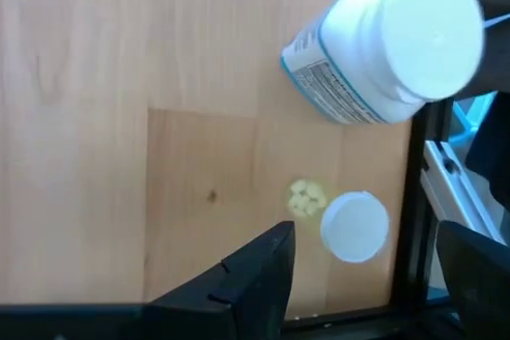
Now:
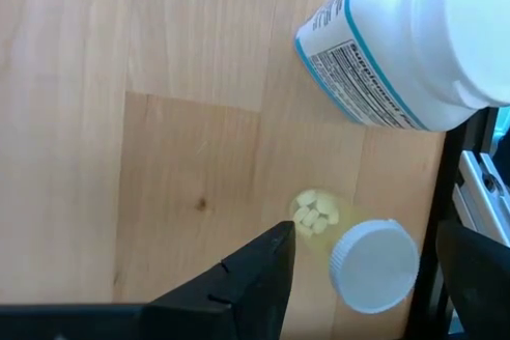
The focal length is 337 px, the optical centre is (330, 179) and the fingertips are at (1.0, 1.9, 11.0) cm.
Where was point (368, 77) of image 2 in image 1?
[339, 85]
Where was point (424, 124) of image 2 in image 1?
[384, 119]
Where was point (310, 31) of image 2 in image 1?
[292, 52]
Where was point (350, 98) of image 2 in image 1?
[327, 102]
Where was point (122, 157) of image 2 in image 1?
[147, 162]
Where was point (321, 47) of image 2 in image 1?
[302, 64]
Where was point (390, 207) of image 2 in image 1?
[366, 187]
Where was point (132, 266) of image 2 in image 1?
[158, 252]
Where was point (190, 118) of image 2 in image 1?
[200, 127]
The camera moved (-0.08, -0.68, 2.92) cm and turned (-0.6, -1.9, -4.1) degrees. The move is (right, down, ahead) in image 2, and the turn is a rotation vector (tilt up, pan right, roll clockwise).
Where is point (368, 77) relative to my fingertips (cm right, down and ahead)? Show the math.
Match in image 1: (339, 85)
Lens distortion: small
Without the rotation = (339, 85) rotated by (0.6, 1.9, 4.1) degrees = (357, 82)
Shift in x = 357 - 368 = -11 px
Pixels from centre = 357 - 330 = 27 px
Depth = (focal length × move right - pixels from centre × move ahead) / shift = (337 × (-0.08) - 27 × 2.92) / (-11) = (-26.96 - 78.84) / (-11) = -105.8 / (-11) = 9.6 cm
Right of the camera = (x - centre x) × depth / focal length = (368 - 330) × 9.6 / 337 = 1.1 cm
Down from the camera = (y - centre y) × depth / focal length = (77 - 179) × 9.6 / 337 = -2.9 cm
From the fingertips = (right, down, depth) - fingertips = (1.1, -2.9, 9.6) - (1.0, 1.9, 11.0) = (0.1, -4.8, -1.4) cm
Between the fingers? no
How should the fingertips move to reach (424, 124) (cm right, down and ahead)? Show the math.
Match in image 1: (384, 119)
Lens distortion: small
Without the rotation = (384, 119) rotated by (0.6, 1.9, 4.1) degrees = (400, 119)
Shift in x = 400 - 424 = -24 px
Pixels from centre = 400 - 330 = 70 px
Depth = (focal length × move right - pixels from centre × move ahead) / shift = (337 × (-0.08) - 70 × 2.92) / (-24) = (-26.96 - 204.4) / (-24) = -231.36 / (-24) = 9.6 cm
Right of the camera = (x - centre x) × depth / focal length = (424 - 330) × 9.6 / 337 = 2.7 cm
Down from the camera = (y - centre y) × depth / focal length = (124 - 179) × 9.6 / 337 = -1.6 cm
From the fingertips = (right, down, depth) - fingertips = (2.7, -1.6, 9.6) - (1.0, 1.9, 11.0) = (1.7, -3.5, -1.4) cm
Between the fingers? no
